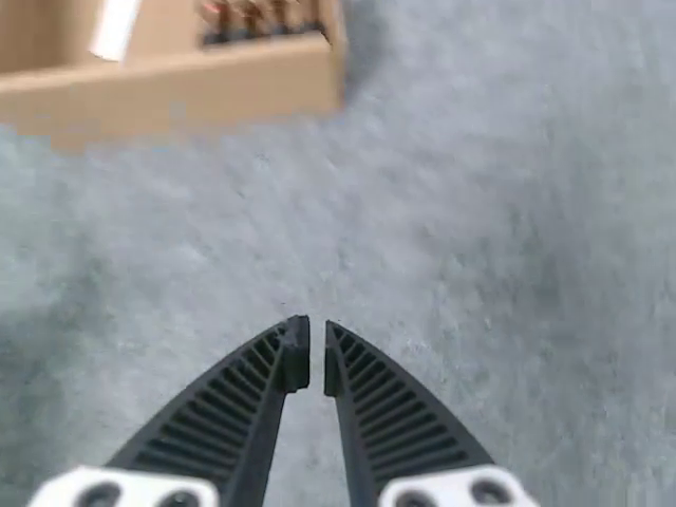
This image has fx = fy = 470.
**Question:** Need depth of the point at (438,177) from the camera. (in cm) Round it.
**Answer:** 28 centimeters

**Question:** Give the depth of the point at (212,59) relative to the camera. (in cm) Round it.
**Answer:** 23 centimeters

**Question:** Depth of the point at (555,128) from the viewer? (in cm) Round it.
**Answer:** 29 centimeters

**Question:** Between the point at (454,58) and the point at (77,237), how far is it? (in cm) Round it.
**Answer:** 26 centimeters

**Question:** Does the camera see the point at (564,357) from a shorter distance than the point at (161,29)?
**Answer:** yes

